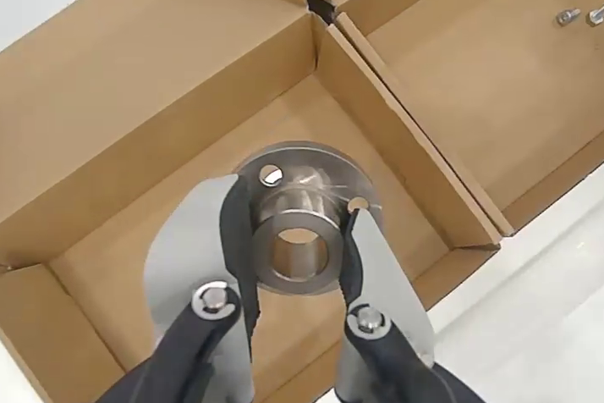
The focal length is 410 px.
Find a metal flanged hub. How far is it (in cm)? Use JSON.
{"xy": [304, 190], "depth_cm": 12.4}
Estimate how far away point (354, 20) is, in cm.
33.4
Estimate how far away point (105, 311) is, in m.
0.339
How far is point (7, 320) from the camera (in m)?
0.276
